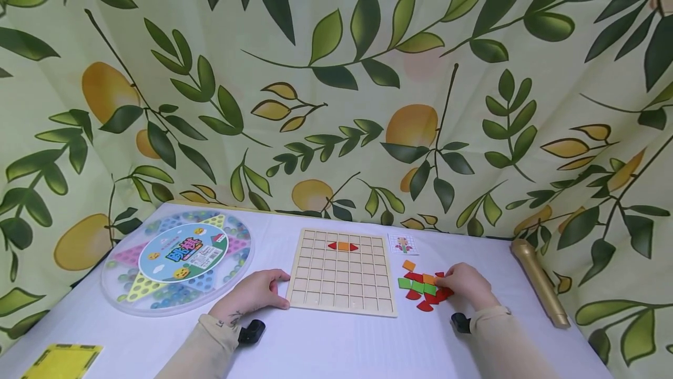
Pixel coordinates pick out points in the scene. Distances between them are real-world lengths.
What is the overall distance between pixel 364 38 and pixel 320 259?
1.621 feet

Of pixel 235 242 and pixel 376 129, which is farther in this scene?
pixel 235 242

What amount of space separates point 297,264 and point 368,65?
0.470 meters

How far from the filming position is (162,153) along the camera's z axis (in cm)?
58.8

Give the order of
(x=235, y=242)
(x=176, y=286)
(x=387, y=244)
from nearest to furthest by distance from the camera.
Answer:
1. (x=176, y=286)
2. (x=235, y=242)
3. (x=387, y=244)

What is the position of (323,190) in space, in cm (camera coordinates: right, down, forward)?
(-3.1, 0.1, 63.6)

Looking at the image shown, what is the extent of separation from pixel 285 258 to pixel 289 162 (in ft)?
0.819

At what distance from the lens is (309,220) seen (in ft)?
2.227

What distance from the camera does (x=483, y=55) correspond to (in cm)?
40.0

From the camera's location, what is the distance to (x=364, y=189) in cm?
61.8

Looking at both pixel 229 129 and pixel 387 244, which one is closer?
pixel 229 129

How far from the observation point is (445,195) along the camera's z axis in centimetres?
61.1

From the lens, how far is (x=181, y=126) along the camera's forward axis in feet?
1.758

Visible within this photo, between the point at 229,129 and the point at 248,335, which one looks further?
the point at 229,129

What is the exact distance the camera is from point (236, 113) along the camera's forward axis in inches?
19.69

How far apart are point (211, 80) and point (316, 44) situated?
0.213m

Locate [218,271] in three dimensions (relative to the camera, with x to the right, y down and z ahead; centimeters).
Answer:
(-24.2, 18.8, 50.5)

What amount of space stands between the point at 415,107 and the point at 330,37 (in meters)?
0.203

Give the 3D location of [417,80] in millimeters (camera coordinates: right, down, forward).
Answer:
(147, -217, 434)

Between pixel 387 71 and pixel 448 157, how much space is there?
247mm

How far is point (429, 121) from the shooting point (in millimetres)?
473

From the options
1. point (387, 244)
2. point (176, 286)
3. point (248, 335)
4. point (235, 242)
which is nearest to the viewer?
point (248, 335)

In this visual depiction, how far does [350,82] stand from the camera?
0.447 meters
